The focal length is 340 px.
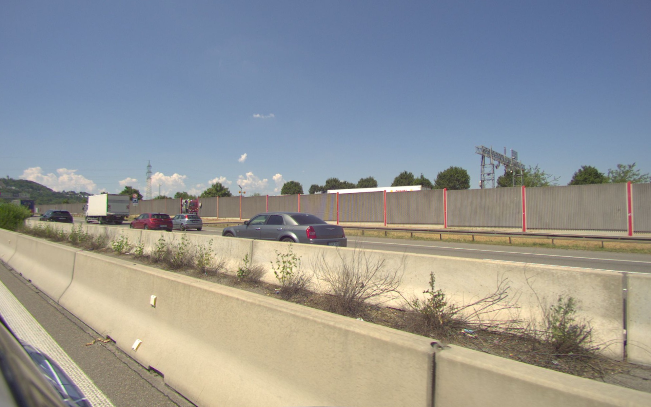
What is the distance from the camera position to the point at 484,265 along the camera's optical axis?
993 centimetres

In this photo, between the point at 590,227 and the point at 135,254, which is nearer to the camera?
the point at 135,254

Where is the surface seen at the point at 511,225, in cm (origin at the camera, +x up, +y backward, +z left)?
(-169, -2610, -1470)

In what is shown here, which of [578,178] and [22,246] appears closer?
[22,246]

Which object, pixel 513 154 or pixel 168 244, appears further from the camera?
pixel 513 154

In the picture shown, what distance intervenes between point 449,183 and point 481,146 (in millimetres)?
54024

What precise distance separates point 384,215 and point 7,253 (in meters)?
28.2

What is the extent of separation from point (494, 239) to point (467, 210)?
18.3 feet

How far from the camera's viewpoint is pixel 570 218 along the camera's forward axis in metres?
23.6

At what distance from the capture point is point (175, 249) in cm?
943

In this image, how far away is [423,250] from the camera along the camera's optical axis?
15.1 meters

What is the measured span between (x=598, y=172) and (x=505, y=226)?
50323 millimetres

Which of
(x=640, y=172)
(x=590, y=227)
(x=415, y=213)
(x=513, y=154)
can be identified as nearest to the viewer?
(x=590, y=227)

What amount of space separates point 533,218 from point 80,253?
2764 cm

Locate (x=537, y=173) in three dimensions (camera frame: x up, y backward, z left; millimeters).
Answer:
(4528, -54806, -35128)

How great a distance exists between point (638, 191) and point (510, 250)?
12823 mm

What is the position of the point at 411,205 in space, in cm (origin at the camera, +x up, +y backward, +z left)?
(-31, -3150, -845)

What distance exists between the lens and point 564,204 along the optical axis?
2391 centimetres

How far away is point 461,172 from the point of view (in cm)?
7785

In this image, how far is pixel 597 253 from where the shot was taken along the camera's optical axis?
48.5ft

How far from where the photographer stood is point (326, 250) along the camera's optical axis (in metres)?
8.92

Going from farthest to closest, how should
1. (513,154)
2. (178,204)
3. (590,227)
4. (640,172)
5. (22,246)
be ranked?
(178,204) → (640,172) → (513,154) → (590,227) → (22,246)

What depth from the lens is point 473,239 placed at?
800 inches
